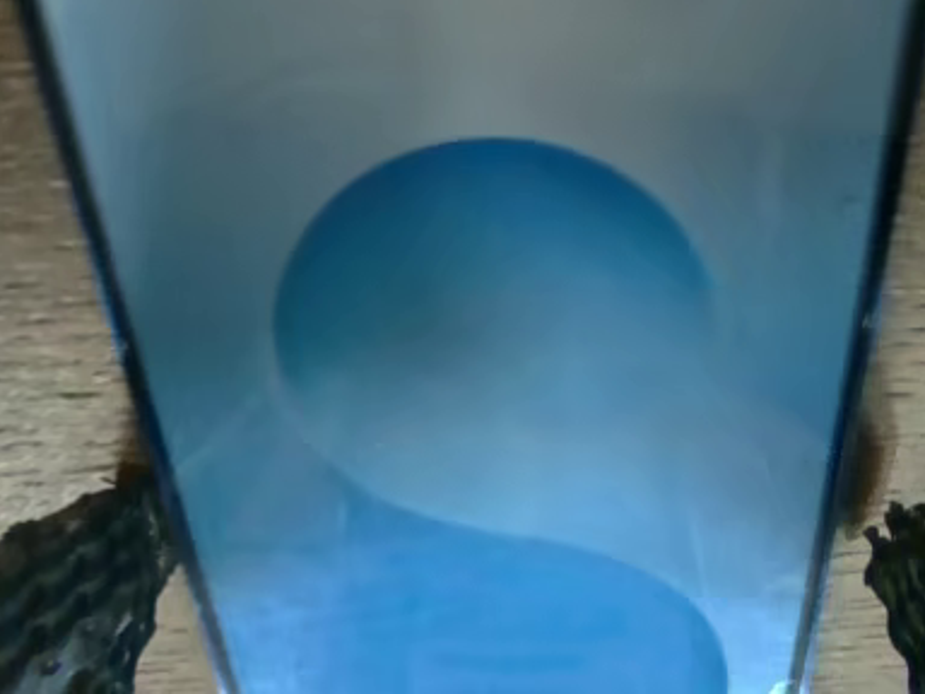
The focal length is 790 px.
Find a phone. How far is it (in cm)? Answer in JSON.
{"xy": [478, 75], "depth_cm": 7.0}
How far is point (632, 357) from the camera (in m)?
0.082
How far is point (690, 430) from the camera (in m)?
0.087
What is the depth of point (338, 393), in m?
0.083
